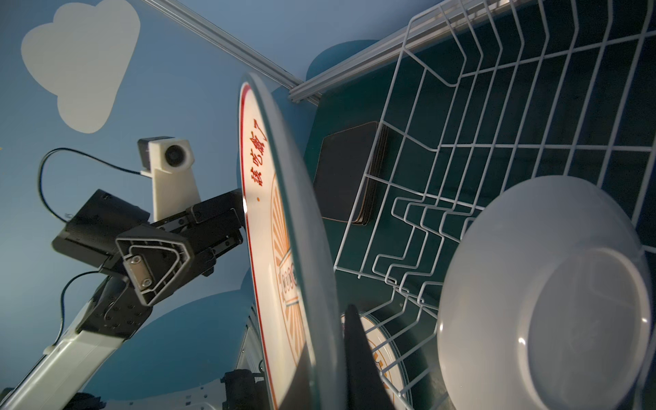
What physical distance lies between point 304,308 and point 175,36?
81.3cm

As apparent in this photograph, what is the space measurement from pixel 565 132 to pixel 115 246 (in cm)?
52.5

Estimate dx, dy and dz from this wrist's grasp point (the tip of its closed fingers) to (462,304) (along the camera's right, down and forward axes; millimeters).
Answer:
(86, 19, 53)

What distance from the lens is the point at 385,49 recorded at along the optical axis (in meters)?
0.447

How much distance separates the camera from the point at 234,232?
282 millimetres

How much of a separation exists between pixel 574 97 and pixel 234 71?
30.35 inches

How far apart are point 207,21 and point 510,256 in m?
0.820

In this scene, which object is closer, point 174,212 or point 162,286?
point 162,286

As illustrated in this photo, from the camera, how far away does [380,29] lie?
0.481m

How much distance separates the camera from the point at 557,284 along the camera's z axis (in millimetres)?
138

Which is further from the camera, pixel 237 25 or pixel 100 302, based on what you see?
pixel 237 25

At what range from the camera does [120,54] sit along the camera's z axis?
0.571m

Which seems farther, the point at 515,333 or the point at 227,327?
the point at 227,327

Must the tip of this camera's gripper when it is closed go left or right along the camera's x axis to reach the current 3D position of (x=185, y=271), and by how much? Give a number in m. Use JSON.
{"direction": "left", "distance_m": 0.133}

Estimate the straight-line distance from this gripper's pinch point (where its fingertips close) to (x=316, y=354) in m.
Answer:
0.037

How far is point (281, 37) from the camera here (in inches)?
24.06

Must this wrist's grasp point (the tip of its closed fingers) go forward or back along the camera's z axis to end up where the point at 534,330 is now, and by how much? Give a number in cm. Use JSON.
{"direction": "forward", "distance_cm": 4.2}

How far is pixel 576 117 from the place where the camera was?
0.249m

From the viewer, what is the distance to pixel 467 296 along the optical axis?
0.146 metres

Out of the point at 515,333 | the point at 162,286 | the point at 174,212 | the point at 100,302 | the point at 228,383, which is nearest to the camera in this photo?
the point at 515,333

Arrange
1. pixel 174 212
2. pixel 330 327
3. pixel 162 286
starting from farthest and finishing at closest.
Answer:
pixel 174 212
pixel 162 286
pixel 330 327

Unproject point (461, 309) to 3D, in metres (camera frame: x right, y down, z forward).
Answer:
(0.084, 0.073, 0.146)

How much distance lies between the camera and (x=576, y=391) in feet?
0.452

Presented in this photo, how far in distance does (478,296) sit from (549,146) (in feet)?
0.707

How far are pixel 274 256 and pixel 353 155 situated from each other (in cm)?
36.5

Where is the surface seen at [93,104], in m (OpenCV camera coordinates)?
(-0.574, -0.187, 0.554)

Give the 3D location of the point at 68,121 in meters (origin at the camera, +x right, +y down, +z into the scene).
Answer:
(-0.611, -0.145, 0.535)
